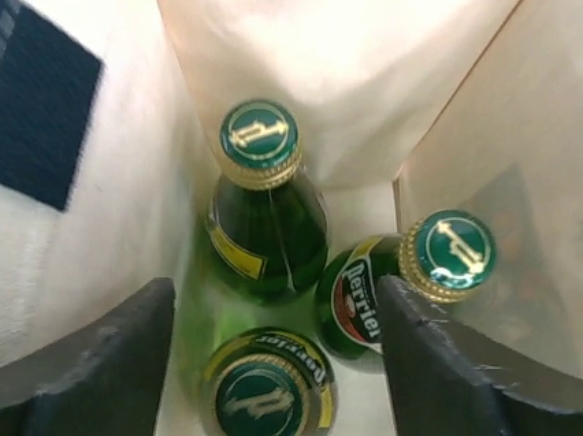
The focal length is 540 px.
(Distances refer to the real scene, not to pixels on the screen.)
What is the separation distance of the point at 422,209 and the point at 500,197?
9.3cm

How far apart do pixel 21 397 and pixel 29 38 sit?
0.239 feet

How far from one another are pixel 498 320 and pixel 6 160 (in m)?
0.208

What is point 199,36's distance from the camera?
0.592 feet

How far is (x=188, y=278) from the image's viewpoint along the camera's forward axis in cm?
23.9

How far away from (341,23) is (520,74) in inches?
2.56

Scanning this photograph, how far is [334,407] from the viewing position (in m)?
0.223

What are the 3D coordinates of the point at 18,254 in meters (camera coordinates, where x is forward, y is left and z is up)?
(0.106, 0.055, -0.007)

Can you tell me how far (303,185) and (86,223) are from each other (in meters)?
0.108

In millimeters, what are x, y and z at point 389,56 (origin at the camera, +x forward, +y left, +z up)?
(187, -34, 56)

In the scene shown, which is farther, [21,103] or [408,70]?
[408,70]

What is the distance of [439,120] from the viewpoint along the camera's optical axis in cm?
26.9

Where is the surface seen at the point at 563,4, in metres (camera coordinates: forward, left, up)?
(0.156, -0.079, 0.062)

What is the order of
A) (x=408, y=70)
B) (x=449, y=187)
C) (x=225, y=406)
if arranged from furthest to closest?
1. (x=449, y=187)
2. (x=408, y=70)
3. (x=225, y=406)

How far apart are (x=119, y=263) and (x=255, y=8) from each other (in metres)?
0.089

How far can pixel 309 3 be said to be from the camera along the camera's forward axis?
0.167 meters

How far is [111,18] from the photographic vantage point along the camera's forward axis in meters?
0.131

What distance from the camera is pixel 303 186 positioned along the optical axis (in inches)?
8.56

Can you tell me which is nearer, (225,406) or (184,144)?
(225,406)

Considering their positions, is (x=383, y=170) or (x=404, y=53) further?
(x=383, y=170)

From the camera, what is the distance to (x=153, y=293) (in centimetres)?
13.3

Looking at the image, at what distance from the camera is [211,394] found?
0.149m

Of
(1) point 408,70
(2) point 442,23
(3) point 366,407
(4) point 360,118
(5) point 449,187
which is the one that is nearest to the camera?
(2) point 442,23
